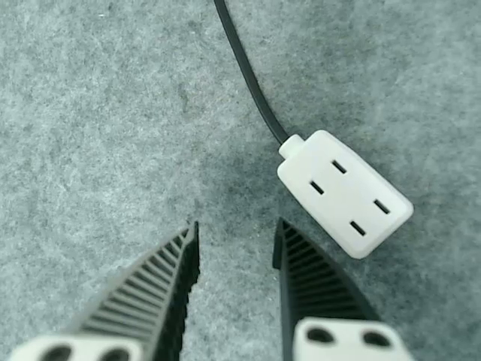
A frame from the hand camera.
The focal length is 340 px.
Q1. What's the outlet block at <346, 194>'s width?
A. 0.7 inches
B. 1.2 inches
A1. B

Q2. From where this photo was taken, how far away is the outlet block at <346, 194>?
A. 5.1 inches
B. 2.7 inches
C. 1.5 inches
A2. A

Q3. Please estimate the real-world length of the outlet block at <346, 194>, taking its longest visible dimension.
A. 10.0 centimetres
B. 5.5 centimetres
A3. B

